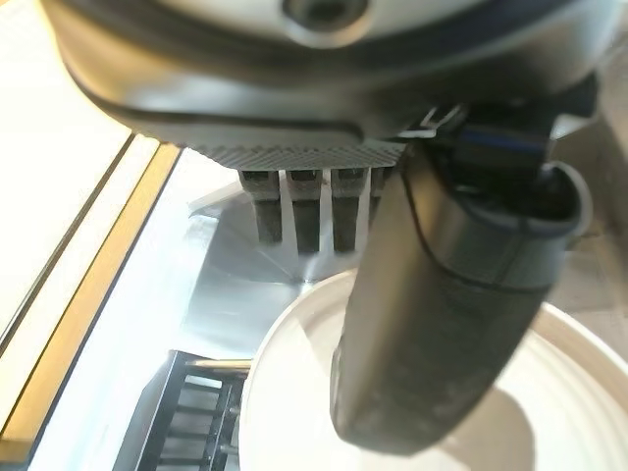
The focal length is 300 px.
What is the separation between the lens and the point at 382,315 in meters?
0.07

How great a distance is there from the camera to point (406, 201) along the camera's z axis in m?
0.06

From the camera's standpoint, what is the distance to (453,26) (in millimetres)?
42

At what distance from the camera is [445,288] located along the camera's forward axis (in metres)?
0.06

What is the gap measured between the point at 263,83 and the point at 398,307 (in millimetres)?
50

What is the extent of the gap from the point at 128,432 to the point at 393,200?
31.4cm

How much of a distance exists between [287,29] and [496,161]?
0.04 metres

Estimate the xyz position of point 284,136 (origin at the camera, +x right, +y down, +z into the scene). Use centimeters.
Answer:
(-0.9, -2.4, 6.4)

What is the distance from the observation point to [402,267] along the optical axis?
61mm

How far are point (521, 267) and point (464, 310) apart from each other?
0.01 meters

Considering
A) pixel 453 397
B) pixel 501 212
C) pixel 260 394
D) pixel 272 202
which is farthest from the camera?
pixel 260 394

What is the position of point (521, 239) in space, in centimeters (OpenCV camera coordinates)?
(3.3, -0.1, 5.2)

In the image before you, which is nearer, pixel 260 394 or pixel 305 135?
pixel 305 135

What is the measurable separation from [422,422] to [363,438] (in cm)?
2.1

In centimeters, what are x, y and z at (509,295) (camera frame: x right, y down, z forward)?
(3.5, 0.9, 5.8)

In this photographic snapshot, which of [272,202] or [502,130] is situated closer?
[502,130]

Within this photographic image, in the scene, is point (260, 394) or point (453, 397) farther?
point (260, 394)

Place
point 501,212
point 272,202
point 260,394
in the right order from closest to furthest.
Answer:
point 501,212, point 272,202, point 260,394

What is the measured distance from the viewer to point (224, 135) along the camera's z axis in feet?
0.21

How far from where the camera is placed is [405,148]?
64mm

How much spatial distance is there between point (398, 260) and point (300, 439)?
0.16 metres

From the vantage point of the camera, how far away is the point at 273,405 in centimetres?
18.2

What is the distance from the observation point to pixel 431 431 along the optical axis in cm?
8.3
